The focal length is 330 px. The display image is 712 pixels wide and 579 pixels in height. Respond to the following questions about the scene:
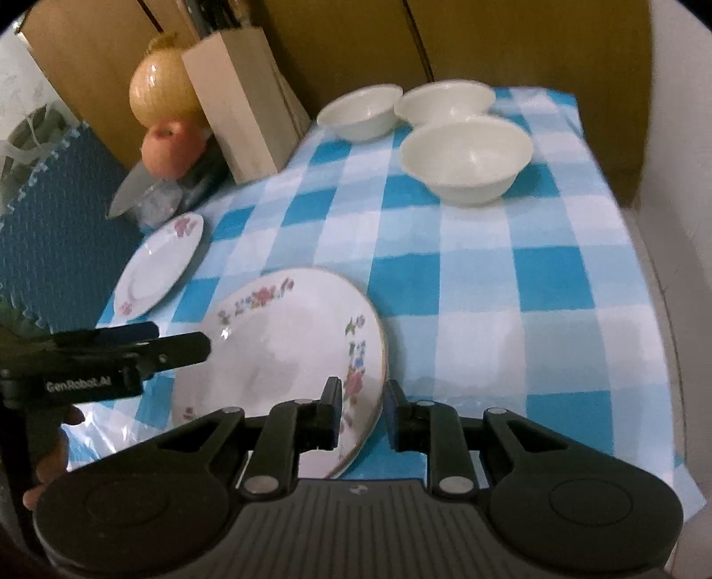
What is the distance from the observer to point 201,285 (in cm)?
33.2

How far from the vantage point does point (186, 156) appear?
1.087 feet

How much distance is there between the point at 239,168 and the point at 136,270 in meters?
0.21

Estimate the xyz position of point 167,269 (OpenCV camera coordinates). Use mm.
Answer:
(-250, -53, 384)

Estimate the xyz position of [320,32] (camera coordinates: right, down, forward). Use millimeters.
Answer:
(-53, -397, 351)

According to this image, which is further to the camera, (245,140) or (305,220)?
(245,140)

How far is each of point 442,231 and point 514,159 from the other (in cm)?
9.0

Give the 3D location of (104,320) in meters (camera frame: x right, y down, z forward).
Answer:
(-0.382, 0.016, 0.394)

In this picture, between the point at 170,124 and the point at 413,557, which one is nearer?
the point at 413,557

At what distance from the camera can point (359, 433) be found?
14.7 cm

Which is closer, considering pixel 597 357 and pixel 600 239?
pixel 597 357

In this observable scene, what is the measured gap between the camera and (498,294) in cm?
21.0

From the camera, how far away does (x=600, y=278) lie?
0.610 feet

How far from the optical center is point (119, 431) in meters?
0.26

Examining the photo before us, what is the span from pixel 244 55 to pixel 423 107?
0.780 feet

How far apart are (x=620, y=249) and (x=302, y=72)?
1.583ft

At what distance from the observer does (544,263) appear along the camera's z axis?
0.684 ft

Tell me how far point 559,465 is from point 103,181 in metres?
1.02

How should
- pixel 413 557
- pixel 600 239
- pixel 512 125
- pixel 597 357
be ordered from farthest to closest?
pixel 512 125 → pixel 600 239 → pixel 597 357 → pixel 413 557

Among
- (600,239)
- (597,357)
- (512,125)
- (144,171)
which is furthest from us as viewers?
(144,171)

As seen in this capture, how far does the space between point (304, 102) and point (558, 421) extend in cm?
54.1

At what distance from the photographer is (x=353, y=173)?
34.5 cm

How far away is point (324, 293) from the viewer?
215mm
